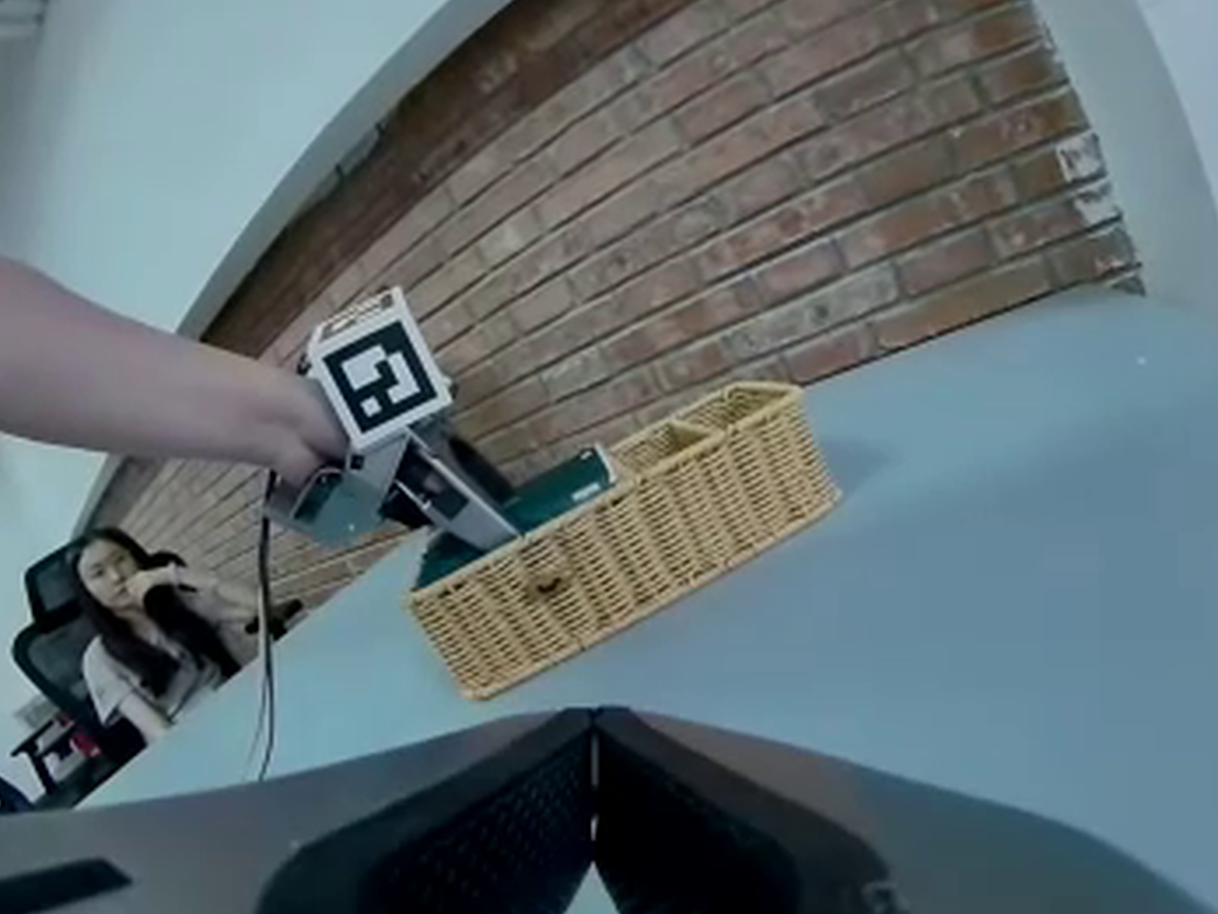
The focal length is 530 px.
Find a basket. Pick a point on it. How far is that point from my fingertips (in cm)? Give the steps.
Where the fingertips would meet: at (563, 715), depth ≈ 10.7 cm
Basket: at (722, 478), depth ≈ 33.9 cm
Forward = object depth − fingertip depth = 33.9 − 10.7 = 23.2 cm
Right of the fingertips ≈ 8.9 cm
Down from the fingertips ≈ -4.5 cm
Total distance = √(forward² + right² + down²) = √(23.2² + 8.9² + (-4.5)²) = 25.3 cm
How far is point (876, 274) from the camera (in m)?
0.61
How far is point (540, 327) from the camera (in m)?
0.82
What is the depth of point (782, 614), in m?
0.28
